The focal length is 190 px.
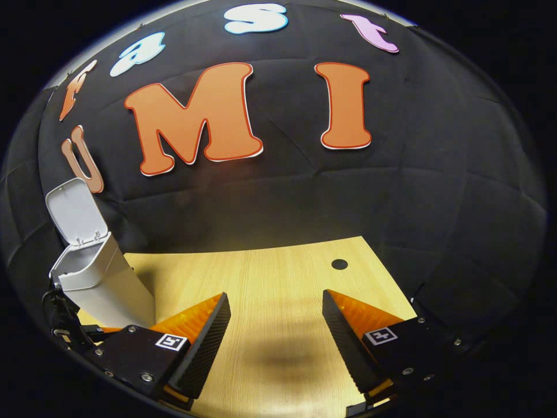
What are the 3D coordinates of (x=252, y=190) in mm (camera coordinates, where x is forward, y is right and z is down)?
(652, -90, -73)

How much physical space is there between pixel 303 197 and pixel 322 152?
0.201 meters

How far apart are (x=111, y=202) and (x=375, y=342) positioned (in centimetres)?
95.2

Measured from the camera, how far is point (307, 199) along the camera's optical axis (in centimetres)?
70.2

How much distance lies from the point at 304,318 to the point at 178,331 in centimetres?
50.6

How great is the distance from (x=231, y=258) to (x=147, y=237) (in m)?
0.419

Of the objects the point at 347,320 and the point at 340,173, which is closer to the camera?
the point at 347,320

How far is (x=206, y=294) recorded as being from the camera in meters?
0.577

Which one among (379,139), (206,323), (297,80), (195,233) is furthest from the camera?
(195,233)

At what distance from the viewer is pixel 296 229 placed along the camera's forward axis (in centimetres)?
77.9

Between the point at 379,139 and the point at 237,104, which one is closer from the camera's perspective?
the point at 237,104

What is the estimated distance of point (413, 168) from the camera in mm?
661

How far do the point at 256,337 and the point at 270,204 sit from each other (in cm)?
51.2

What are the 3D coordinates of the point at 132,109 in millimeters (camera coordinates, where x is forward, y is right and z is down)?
(399, -481, -392)

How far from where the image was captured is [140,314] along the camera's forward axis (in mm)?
386

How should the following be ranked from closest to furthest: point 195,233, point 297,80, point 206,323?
point 206,323 → point 297,80 → point 195,233

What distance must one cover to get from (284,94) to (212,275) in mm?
779

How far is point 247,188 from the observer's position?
2.117 feet

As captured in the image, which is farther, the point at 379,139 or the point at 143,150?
the point at 379,139

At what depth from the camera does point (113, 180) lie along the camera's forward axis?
532 mm

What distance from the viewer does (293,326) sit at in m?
0.448

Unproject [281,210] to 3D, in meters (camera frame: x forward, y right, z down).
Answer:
(0.716, 0.012, 0.006)

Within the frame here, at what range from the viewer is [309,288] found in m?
0.596
